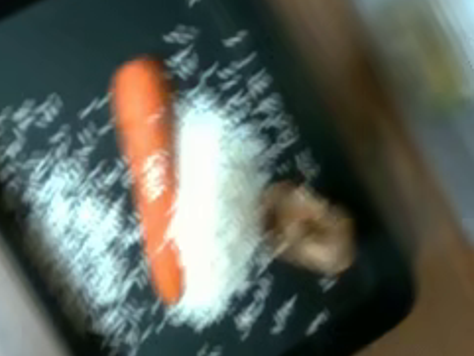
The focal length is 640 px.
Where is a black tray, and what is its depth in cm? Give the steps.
Position in the image: (99, 4)
Endpoints: (18, 258), (307, 86)
Apparent size = √((307 - 18)² + (258 - 86)²) = 336 px
True size ≈ 19.2 cm
Distance = focal length × true size / apparent size = 640 × 19.2 / 336 = 36.6 cm
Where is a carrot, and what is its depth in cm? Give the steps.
Position in the image: (138, 89)
Endpoints: (133, 61), (176, 299)
Apparent size = √((176 - 133)² + (299 - 61)²) = 242 px
True size ≈ 13.6 cm
Distance = focal length × true size / apparent size = 640 × 13.6 / 242 = 36.0 cm
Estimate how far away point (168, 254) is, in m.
0.36
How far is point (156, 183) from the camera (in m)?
0.35
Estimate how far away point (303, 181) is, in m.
0.39
